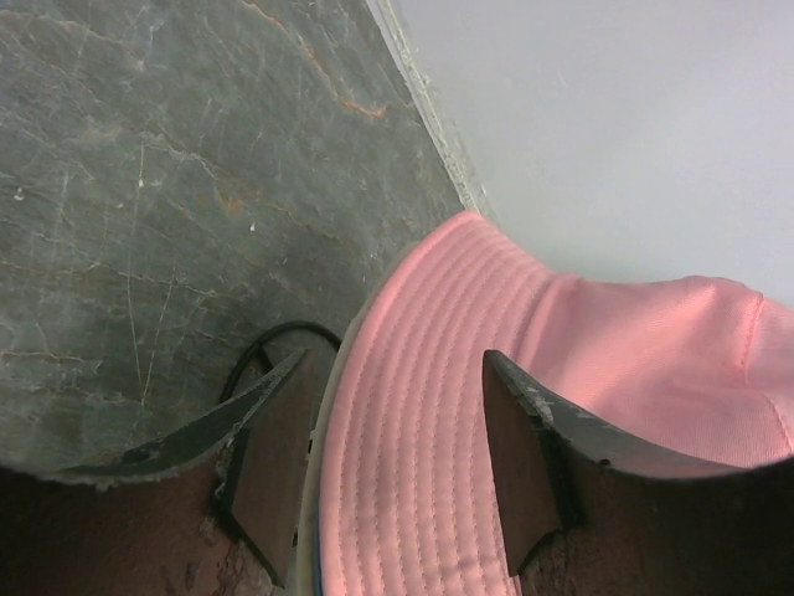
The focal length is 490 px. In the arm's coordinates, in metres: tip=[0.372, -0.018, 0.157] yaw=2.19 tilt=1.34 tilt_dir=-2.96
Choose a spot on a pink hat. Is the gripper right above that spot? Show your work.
Pink hat: pixel (682, 363)
Spot straight below the gripper: (116, 373)
Error right in the image ≈ 0.080 m
Error up in the image ≈ 0.001 m
Image right, in the arm's axes = (cos(yaw), sin(yaw)) = (cos(2.19), sin(2.19)) = (-0.580, 0.814)
Image up, in the arm's axes = (-sin(yaw), cos(yaw)) = (-0.814, -0.580)
Move = error right * image right + error up * image up = 0.080 * (-0.580, 0.814) + 0.001 * (-0.814, -0.580) = (-0.047, 0.065) m
Goal = tip + move = (0.372, -0.018) + (-0.047, 0.065) = (0.325, 0.047) m
Length of the move = sqrt((-0.047)^2 + 0.065^2) = 0.080 m
Lined up (within 0.02 m)? 0.080 >= 0.02, so no
